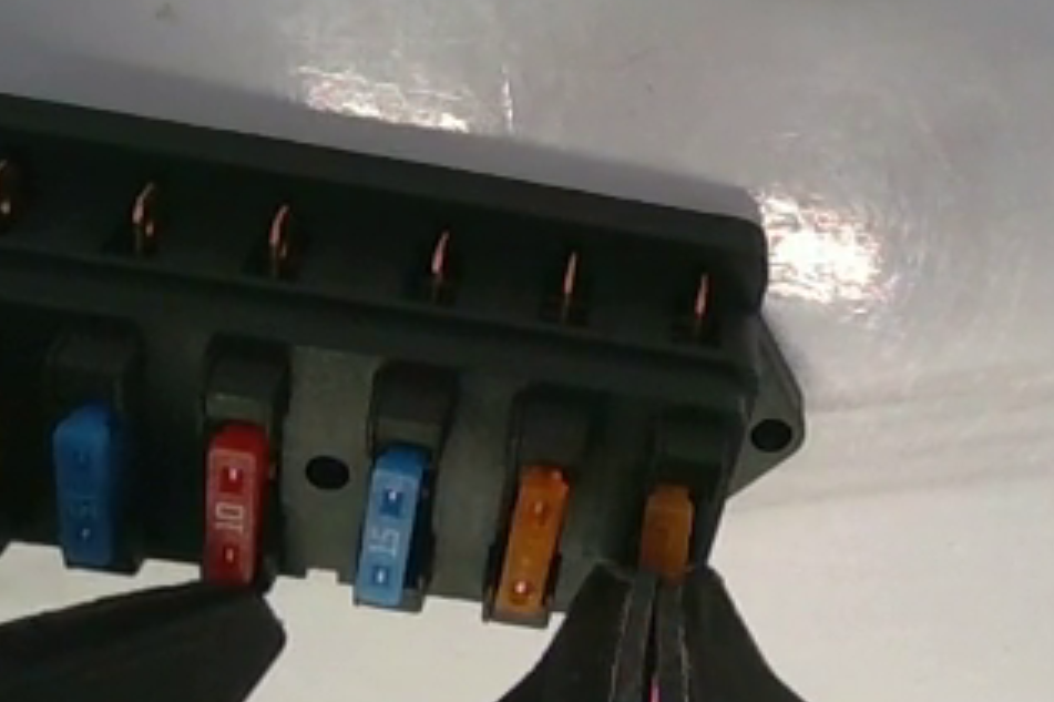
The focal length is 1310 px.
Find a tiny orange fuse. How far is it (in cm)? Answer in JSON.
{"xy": [540, 507], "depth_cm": 14.0}
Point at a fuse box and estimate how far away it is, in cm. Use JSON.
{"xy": [244, 357], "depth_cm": 13.7}
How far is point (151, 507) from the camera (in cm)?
14.8
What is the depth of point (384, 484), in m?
0.138
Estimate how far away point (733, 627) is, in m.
0.120
